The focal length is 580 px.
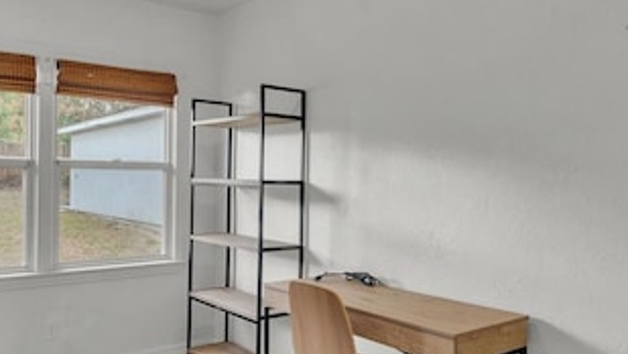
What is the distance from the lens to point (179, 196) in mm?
3963

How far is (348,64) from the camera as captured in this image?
322 cm

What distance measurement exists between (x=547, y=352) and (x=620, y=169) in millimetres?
743

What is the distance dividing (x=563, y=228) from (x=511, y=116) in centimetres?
49

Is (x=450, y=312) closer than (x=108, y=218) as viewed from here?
Yes

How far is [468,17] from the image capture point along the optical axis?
270 centimetres

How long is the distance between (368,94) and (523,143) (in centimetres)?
86

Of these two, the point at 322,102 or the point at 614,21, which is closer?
the point at 614,21

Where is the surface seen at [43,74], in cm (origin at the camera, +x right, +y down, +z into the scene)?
(-164, -62, 331)

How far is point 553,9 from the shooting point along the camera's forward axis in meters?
2.43

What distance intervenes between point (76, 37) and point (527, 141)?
259 cm

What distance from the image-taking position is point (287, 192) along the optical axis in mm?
3572

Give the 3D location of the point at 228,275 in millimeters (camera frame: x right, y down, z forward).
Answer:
(-617, 692, 4049)

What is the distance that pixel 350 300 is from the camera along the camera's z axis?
2.68 m

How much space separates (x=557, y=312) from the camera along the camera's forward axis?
241 centimetres

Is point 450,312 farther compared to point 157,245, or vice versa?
point 157,245

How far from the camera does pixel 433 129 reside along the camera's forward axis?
283 cm

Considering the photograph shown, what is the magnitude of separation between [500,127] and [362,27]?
95cm

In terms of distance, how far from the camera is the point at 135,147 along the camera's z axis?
3.86 m

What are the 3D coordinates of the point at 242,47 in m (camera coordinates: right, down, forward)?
(-0.50, -0.88, 3.94)

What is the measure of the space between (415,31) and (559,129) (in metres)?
0.83

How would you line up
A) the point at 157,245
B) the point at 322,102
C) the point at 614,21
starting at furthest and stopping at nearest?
the point at 157,245, the point at 322,102, the point at 614,21

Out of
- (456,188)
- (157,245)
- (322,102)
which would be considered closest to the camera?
(456,188)
